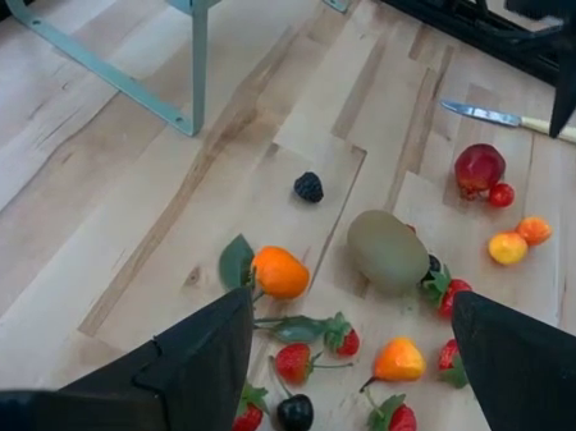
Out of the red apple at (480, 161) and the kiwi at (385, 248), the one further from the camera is the red apple.
